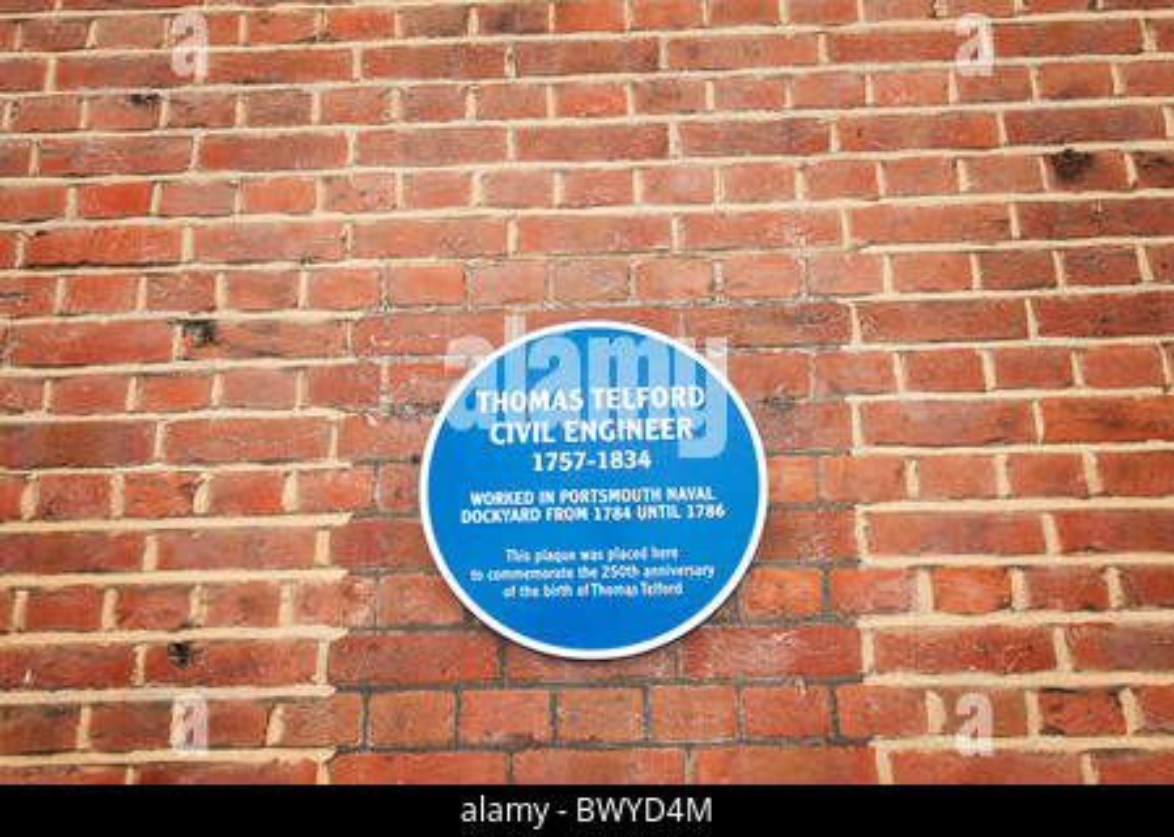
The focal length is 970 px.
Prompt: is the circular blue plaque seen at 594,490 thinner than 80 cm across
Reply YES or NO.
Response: YES

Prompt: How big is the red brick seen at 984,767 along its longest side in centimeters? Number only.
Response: 22.3

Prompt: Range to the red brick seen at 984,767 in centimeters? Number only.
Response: 115.4

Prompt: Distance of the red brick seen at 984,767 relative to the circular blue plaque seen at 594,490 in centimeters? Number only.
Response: 56.7

